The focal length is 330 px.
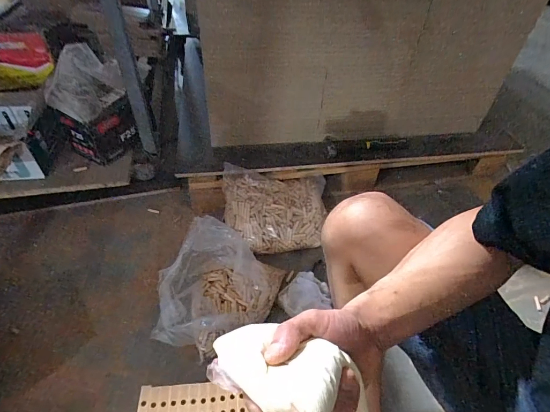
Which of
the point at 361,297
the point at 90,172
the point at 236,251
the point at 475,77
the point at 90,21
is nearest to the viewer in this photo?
the point at 361,297

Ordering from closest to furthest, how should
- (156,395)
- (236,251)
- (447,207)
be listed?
(156,395)
(236,251)
(447,207)

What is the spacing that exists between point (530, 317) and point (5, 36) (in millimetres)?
1749

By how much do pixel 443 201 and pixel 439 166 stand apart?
16.4 centimetres

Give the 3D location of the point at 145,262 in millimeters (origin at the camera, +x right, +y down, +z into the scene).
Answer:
(-393, 171, 988)

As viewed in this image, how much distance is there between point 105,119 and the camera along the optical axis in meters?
0.88

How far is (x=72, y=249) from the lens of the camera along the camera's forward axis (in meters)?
0.94

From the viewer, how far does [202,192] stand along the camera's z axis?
3.254 feet

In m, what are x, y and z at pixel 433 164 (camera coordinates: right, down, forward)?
(0.530, -0.139, 1.094)

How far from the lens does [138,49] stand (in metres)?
1.44

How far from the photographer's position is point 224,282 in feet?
2.67

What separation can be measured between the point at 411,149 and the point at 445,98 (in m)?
0.22

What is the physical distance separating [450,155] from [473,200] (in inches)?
9.68

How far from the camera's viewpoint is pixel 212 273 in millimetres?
837

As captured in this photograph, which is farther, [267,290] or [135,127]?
[135,127]

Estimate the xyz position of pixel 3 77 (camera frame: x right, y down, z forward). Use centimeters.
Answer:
(-89.5, -42.3, 107.8)

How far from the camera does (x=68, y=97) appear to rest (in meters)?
0.77

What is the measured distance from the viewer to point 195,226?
0.75 meters

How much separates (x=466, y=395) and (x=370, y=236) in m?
0.23

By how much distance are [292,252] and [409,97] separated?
2.010ft

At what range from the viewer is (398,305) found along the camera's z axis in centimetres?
33.0

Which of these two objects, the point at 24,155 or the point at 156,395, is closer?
the point at 156,395
